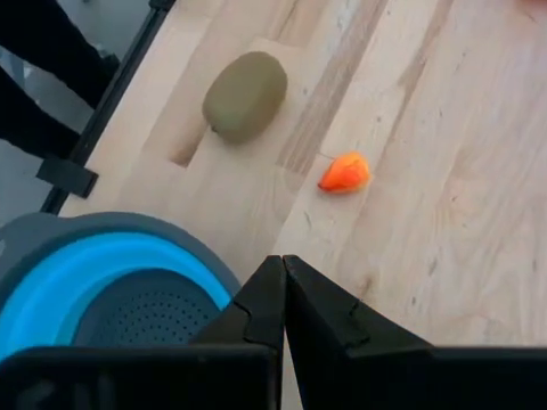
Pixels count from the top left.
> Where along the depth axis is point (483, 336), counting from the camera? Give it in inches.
10 in
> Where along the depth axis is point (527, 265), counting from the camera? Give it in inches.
10 in
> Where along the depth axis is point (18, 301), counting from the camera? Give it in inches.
9 in
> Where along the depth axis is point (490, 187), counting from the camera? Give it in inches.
11 in
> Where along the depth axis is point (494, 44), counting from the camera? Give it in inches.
11 in
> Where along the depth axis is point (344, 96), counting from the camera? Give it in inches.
12 in
